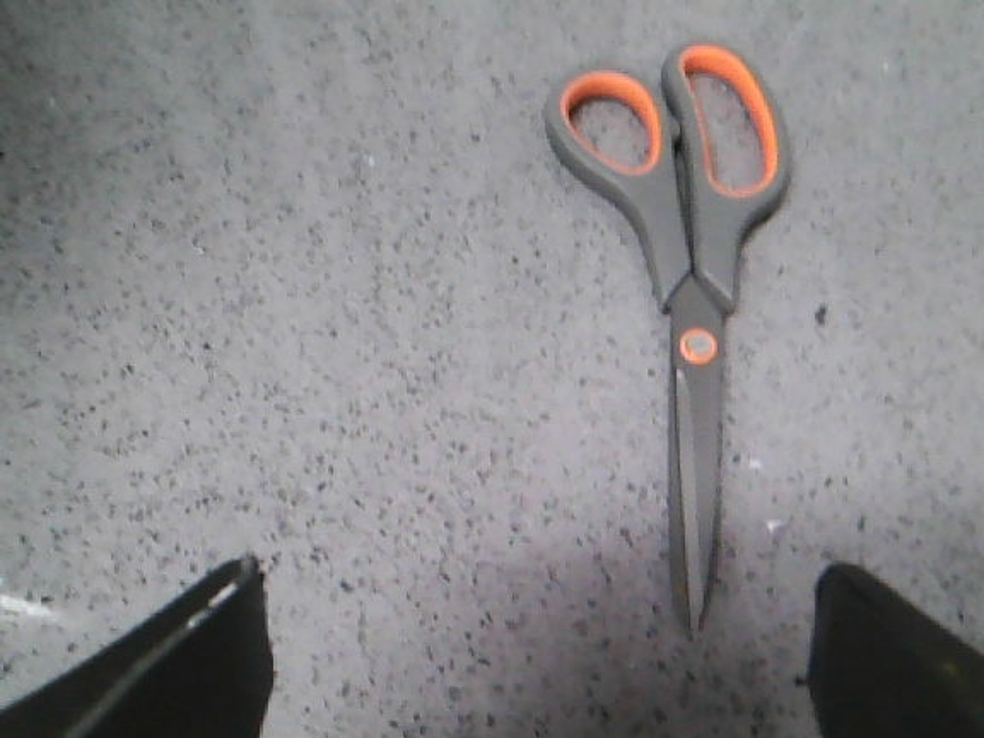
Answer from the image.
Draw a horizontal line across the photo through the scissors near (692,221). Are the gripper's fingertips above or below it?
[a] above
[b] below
b
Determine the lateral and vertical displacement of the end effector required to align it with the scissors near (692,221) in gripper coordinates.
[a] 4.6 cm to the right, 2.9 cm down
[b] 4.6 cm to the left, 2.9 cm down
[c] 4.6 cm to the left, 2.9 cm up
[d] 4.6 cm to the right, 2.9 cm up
d
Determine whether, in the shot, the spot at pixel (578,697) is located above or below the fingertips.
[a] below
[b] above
a
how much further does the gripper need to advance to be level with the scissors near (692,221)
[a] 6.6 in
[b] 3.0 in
a
